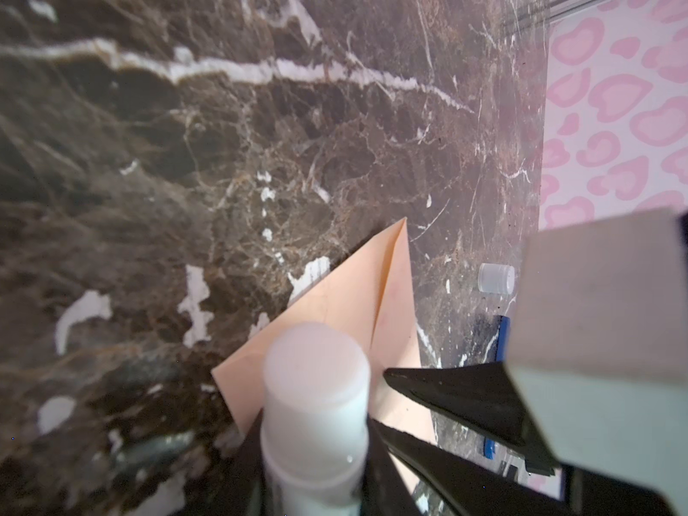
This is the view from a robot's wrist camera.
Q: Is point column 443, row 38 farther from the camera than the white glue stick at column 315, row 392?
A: yes
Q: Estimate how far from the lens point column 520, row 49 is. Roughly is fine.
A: 38 cm
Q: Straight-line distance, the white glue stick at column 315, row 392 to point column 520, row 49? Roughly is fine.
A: 47 cm
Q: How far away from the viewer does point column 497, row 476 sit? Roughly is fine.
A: 10 cm
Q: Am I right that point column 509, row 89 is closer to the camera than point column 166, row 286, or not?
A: no
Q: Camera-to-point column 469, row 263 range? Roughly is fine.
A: 27 cm
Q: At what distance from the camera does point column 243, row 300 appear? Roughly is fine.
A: 9 cm
